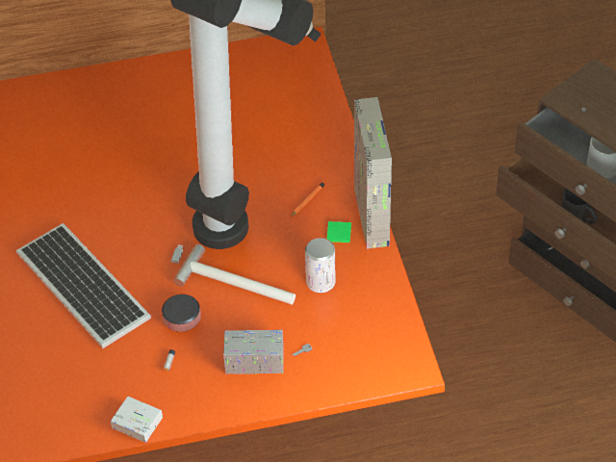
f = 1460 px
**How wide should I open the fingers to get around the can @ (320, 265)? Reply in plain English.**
0.2 feet

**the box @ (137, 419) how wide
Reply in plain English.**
0.3 feet

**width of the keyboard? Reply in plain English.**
Around 0.4 feet across.

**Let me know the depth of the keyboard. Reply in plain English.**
10.9 feet from the camera.

